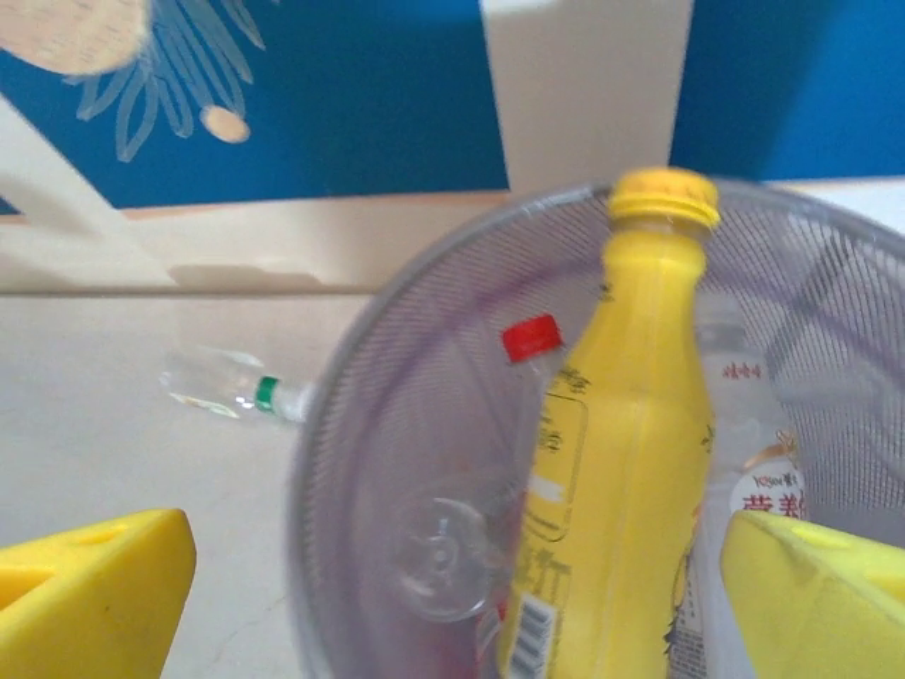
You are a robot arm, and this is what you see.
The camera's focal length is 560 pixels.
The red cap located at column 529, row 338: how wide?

2.0 cm

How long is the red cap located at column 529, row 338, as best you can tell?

2.8 cm

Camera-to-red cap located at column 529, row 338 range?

28.4 cm

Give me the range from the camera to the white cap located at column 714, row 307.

26.1 cm

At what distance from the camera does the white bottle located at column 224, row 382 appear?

54.4 cm

